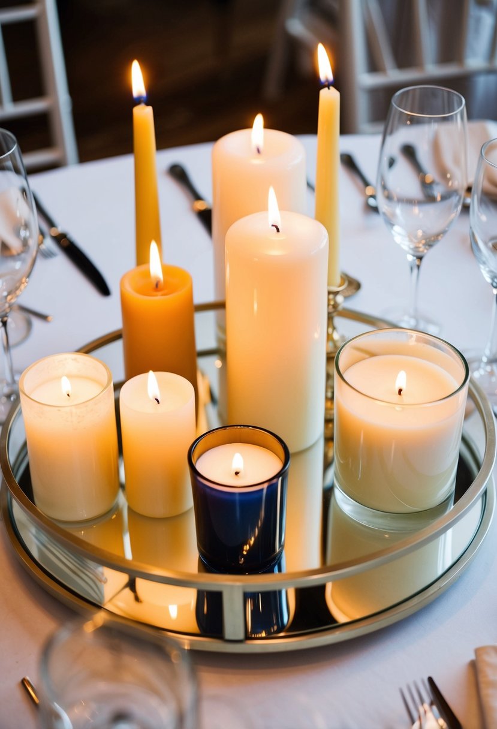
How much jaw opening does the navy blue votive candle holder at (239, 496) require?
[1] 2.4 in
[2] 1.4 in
1
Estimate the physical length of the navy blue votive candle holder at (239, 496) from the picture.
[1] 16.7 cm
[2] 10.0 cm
2
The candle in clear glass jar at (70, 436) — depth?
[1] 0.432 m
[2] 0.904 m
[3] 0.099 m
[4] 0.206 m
2
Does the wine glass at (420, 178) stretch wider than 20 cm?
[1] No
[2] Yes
1
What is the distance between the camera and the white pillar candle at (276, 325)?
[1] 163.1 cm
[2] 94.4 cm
2
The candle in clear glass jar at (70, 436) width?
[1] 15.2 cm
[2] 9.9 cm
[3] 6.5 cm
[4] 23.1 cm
3
